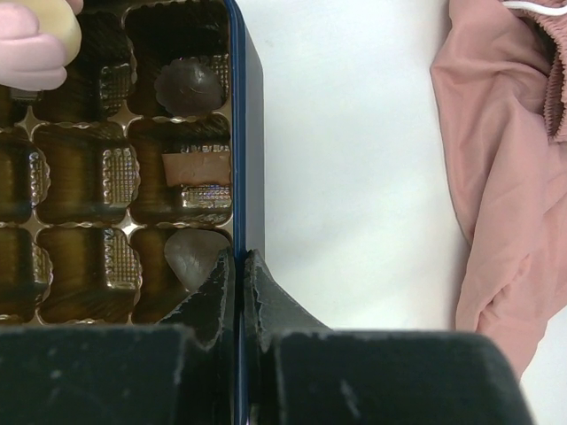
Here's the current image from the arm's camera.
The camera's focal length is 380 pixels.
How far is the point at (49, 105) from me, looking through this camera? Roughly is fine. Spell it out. seven inches
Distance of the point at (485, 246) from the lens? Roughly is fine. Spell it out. thirteen inches
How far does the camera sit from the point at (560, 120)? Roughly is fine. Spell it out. fourteen inches
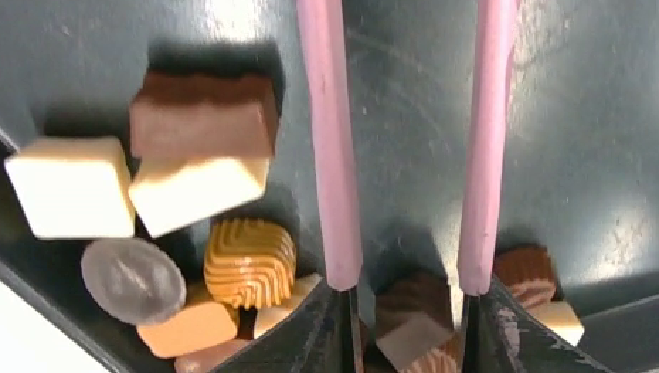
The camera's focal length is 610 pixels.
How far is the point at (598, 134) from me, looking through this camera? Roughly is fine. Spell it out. seven inches
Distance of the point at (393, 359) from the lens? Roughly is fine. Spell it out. eight inches
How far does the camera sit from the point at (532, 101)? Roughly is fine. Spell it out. seven inches
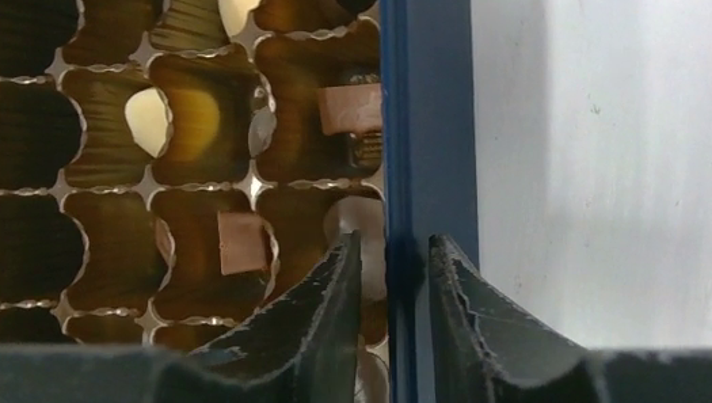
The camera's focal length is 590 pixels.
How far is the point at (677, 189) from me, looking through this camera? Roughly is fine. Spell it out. six inches
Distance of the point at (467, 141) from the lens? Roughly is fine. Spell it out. seven inches
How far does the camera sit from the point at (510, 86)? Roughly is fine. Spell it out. seven inches
